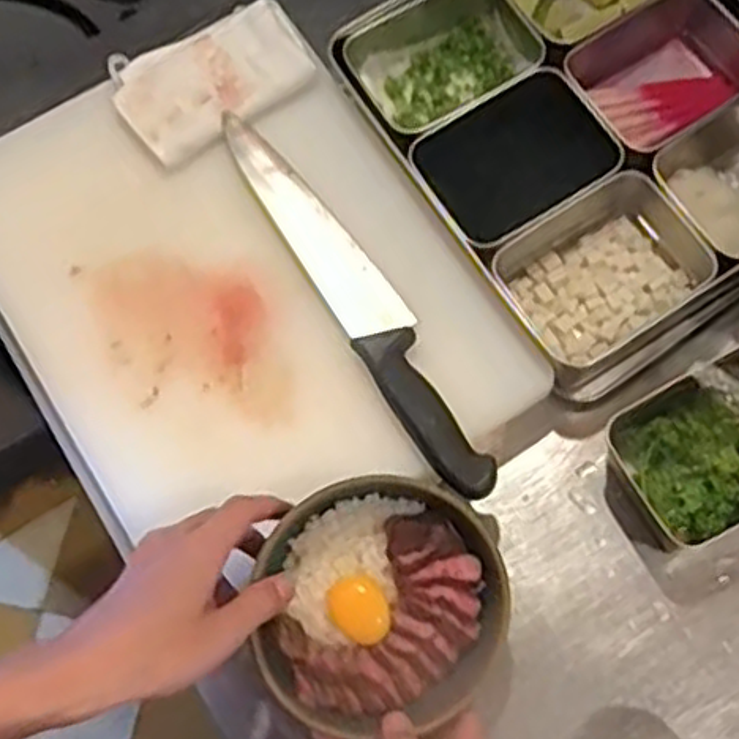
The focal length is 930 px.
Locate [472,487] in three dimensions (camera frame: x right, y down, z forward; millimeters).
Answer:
(68, 77, 597)

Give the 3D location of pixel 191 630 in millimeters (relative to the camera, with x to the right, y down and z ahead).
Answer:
(-93, 139, 492)

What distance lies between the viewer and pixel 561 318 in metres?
0.682

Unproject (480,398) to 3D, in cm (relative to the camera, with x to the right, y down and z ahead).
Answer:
(7.7, 2.1, 63.5)

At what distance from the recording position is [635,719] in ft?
1.930

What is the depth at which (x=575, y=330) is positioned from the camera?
0.680 m

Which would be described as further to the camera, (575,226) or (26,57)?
(26,57)

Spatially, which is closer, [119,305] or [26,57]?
[119,305]

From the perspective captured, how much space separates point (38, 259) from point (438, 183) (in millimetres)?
301

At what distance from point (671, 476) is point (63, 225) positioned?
48.4 centimetres

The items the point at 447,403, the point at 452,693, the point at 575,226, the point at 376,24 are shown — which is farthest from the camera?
the point at 376,24

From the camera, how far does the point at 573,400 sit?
0.679m

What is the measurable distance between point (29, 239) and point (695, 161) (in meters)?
0.513

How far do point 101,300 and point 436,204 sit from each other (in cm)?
25.5

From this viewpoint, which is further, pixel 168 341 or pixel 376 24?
pixel 376 24

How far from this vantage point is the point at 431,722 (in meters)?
0.552

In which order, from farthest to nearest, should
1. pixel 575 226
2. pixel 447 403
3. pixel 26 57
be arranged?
1. pixel 26 57
2. pixel 575 226
3. pixel 447 403

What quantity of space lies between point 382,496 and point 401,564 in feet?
0.149

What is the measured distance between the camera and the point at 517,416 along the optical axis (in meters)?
0.642

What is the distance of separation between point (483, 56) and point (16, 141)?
37.9 centimetres

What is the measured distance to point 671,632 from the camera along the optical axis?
0.614m

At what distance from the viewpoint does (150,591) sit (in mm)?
501

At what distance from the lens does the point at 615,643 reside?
0.614 meters
